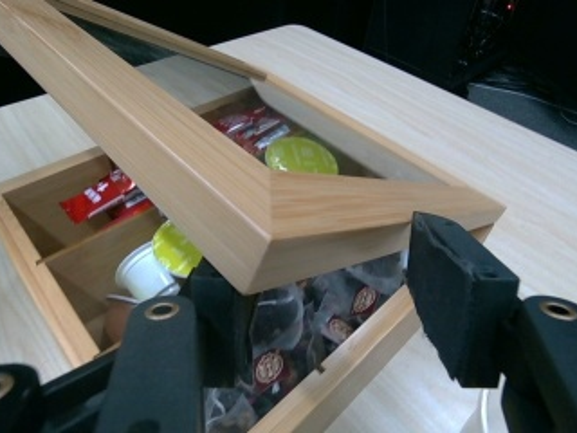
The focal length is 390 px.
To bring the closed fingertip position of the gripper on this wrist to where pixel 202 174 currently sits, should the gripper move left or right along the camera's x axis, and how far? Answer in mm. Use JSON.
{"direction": "left", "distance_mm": 29}

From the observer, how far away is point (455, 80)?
1706 millimetres

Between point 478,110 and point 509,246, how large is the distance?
23.0 centimetres

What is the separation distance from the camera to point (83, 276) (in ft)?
0.753

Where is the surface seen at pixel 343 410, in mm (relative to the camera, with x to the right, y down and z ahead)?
(33, 116, 232)

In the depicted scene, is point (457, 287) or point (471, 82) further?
point (471, 82)

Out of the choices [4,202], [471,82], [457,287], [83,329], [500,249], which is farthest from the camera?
[471,82]

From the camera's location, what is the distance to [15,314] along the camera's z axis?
0.268 meters

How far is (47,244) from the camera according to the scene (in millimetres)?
280

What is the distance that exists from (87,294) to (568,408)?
0.811 ft

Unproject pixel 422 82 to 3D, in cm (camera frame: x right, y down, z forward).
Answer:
(18.6, -18.6, 53.5)

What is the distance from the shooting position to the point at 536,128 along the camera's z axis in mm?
1671

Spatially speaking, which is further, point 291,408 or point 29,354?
point 29,354

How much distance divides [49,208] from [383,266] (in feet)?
0.727

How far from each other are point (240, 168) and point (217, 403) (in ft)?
0.459

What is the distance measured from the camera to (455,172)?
39.9 centimetres

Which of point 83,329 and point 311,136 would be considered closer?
point 83,329

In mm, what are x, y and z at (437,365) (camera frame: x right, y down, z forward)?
(98, 98, 255)

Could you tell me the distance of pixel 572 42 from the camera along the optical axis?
4.862 ft

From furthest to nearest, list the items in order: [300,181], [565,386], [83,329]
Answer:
[83,329]
[300,181]
[565,386]

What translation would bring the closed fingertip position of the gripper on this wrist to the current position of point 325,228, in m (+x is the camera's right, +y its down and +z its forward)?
(-0.005, -0.004, -0.031)

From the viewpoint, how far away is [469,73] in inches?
69.53

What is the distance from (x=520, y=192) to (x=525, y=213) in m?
0.032

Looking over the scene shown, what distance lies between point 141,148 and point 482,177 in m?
0.386

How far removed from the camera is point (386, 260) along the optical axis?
0.227 m

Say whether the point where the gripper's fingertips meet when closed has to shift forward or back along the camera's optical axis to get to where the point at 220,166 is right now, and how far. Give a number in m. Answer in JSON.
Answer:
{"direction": "back", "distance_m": 0.026}

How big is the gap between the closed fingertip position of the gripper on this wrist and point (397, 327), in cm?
10.7
